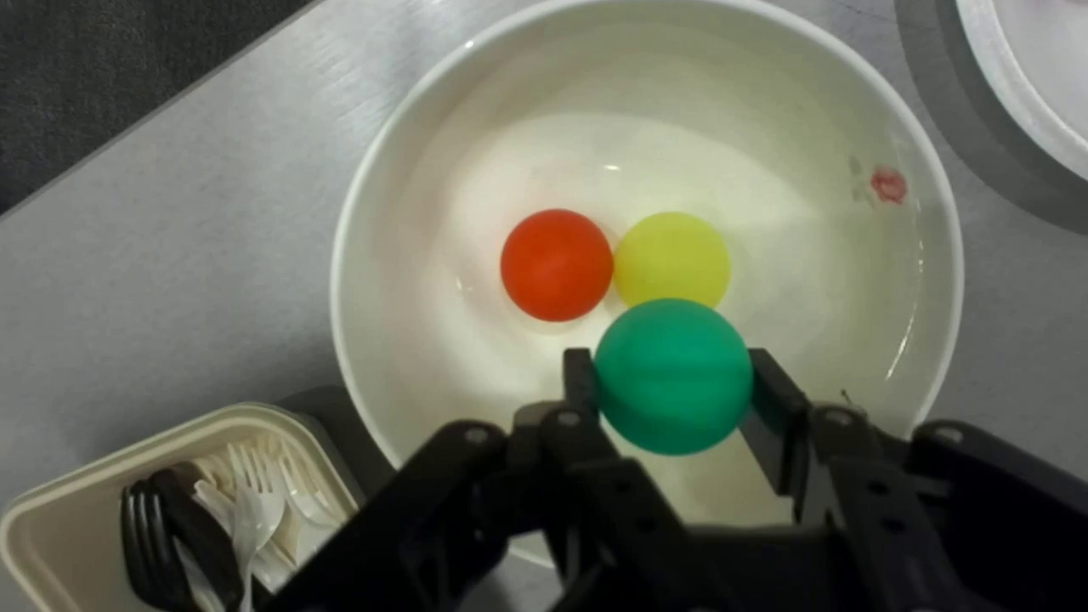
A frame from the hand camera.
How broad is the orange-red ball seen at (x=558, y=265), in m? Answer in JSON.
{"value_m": 0.039}
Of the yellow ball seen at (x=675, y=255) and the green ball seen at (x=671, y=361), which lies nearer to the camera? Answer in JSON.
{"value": "green ball"}
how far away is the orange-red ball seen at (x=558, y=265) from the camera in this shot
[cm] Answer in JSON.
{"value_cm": 21.0}
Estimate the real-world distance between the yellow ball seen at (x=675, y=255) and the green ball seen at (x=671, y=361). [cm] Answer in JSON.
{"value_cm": 6.7}
